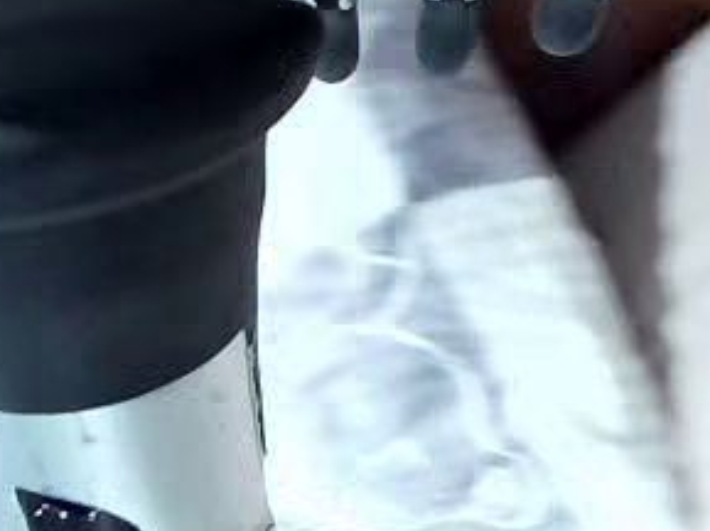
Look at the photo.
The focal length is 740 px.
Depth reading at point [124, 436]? ~3.2 in
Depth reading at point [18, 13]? ~1.9 in
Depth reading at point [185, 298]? ~2.9 in
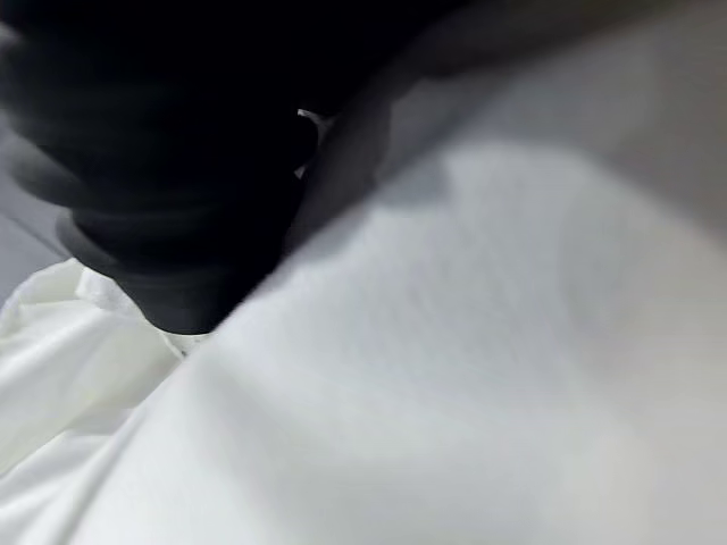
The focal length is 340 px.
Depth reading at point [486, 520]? ~3.2 in
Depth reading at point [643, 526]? ~2.4 in
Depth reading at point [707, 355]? ~3.4 in
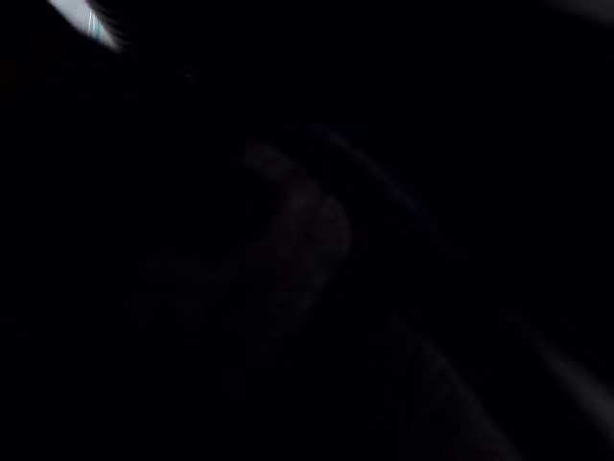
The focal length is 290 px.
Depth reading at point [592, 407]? ~1.8 in
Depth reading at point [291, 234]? ~2.9 in
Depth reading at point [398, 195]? ~3.0 in
